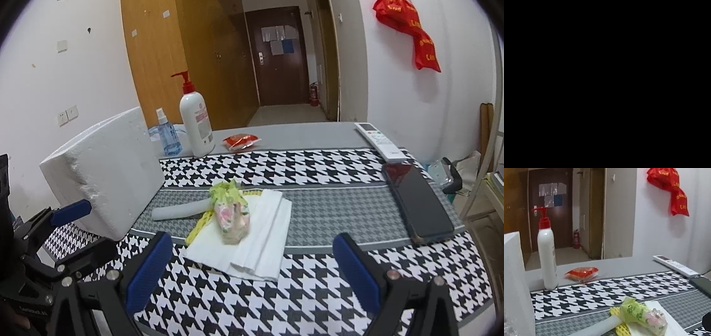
State how much farther from the camera point <704, 246> is than point <548, 273>.
Just about 1.47 meters.

State how much farther from the camera point <706, 268> is than point <646, 188>.
Just about 0.59 meters.

State how much farther from the camera point <567, 173> is than point <655, 235>.
Just about 1.94 meters.

How far from the camera would you say point <505, 307> is?
It's about 0.11 meters away.

What's the as-the-crow-flies distance from point <655, 235> to point <706, 268>?
About 1.07 meters, straight-line.

